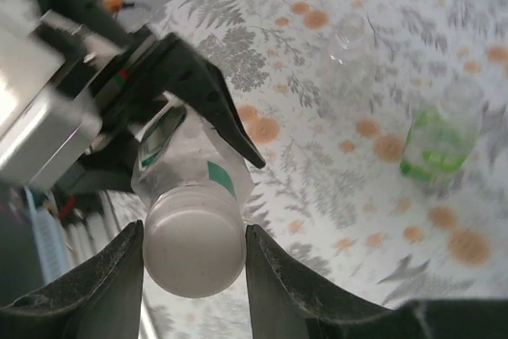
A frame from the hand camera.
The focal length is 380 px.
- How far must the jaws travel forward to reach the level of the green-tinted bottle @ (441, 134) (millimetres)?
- Still 190 millimetres.
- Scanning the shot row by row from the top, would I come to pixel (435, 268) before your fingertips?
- No.
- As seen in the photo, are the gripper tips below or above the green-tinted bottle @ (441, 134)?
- In the photo, the gripper tips are below the green-tinted bottle @ (441, 134).
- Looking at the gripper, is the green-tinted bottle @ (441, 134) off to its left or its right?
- That's right.
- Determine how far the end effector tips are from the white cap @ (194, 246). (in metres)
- The gap is 0.016 metres.
